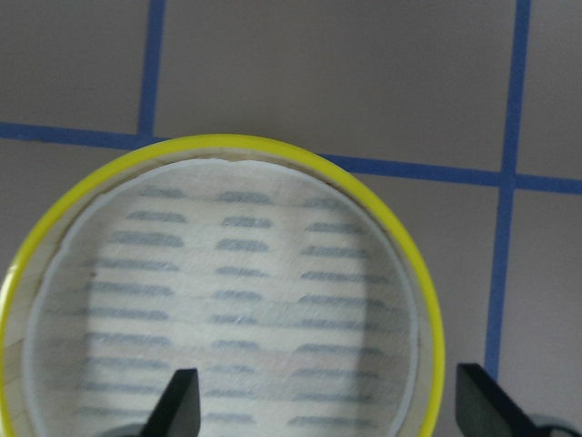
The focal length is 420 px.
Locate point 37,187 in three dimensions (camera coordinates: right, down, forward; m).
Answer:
(-0.157, -0.017, 0.255)

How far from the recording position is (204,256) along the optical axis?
0.778 ft

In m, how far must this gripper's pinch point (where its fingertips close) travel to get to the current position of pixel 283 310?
0.084

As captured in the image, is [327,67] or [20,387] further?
[327,67]

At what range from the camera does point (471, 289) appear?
268 millimetres

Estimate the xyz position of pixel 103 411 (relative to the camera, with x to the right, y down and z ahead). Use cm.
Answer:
(-10.8, 10.9, 23.3)

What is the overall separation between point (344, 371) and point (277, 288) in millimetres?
62

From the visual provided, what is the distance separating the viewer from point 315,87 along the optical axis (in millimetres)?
263

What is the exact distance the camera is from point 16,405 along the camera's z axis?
208 mm

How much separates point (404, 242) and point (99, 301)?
16.9 cm

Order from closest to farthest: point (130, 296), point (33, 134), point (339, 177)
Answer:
point (339, 177) < point (130, 296) < point (33, 134)

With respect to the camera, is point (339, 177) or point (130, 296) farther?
point (130, 296)

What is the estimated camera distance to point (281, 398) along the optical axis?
0.241 metres

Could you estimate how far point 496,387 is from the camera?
125mm

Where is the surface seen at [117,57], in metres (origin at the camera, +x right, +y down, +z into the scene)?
(-0.109, -0.097, 0.257)

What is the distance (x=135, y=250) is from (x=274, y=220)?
0.260 ft

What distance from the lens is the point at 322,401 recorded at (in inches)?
9.55

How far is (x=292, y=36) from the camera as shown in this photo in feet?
0.860

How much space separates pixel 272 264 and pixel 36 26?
20.4 cm

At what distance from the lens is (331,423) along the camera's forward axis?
242mm

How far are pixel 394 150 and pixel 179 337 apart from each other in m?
0.171

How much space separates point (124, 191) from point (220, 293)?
77mm

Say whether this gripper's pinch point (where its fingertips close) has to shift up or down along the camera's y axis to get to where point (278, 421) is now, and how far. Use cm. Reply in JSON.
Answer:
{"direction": "down", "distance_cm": 5.8}

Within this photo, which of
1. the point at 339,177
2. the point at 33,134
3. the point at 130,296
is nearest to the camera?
the point at 339,177

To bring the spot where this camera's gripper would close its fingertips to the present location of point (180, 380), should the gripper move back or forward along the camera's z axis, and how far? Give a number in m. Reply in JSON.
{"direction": "back", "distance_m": 0.026}

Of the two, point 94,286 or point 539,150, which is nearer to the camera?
point 94,286

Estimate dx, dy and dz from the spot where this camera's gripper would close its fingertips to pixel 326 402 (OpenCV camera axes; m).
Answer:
(0.006, 0.048, 0.083)
